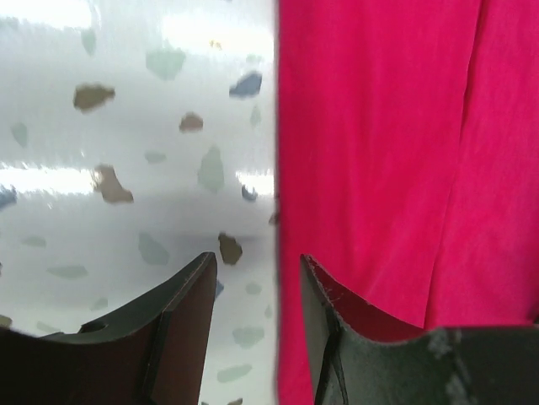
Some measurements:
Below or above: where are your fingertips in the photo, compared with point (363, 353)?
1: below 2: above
2: above

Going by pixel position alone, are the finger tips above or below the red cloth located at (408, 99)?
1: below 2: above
1: below

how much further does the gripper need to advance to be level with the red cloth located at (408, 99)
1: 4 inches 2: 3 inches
2: 3 inches

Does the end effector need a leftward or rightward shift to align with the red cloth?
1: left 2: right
2: right

